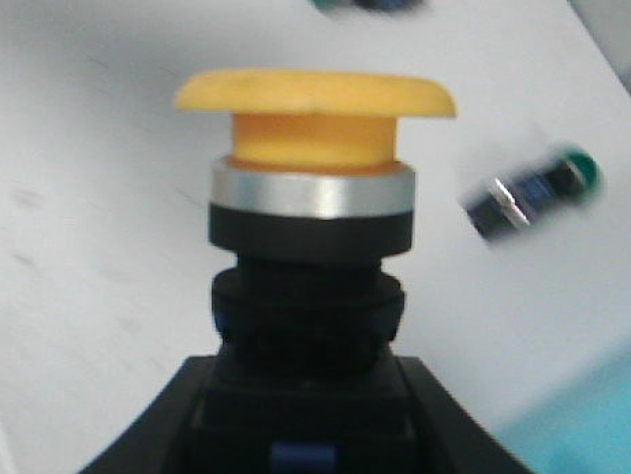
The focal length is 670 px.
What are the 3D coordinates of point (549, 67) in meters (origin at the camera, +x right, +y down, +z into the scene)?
(0.175, -0.126, 0.506)

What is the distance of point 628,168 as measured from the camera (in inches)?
19.36

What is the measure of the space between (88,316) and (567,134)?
0.35 meters

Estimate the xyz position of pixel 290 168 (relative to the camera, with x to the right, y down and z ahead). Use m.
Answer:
(-0.003, -0.009, 0.088)

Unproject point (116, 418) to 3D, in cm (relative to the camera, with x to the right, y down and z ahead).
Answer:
(-9.4, 8.6, 31.5)

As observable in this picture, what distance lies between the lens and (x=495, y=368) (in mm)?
389

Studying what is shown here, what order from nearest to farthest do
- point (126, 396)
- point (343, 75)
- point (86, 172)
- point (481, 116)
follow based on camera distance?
point (343, 75)
point (126, 396)
point (86, 172)
point (481, 116)

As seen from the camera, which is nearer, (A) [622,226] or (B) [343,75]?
(B) [343,75]

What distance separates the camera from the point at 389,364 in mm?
100

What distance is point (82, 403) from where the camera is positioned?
31.2 centimetres

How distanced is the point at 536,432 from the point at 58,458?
250mm

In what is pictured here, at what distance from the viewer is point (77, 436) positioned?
30.6 cm

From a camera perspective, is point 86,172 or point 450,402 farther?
point 86,172

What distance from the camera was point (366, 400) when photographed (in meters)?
0.09

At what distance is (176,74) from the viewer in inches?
15.56

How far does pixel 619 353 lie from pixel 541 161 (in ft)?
0.45

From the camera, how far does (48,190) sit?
344mm

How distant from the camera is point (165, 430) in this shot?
86 mm

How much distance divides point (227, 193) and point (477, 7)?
1.528 ft

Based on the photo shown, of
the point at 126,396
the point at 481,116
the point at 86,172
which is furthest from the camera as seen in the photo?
the point at 481,116

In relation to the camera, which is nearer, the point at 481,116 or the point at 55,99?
the point at 55,99

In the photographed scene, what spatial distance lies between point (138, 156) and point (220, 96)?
11.61 inches

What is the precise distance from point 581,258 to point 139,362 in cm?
28.9
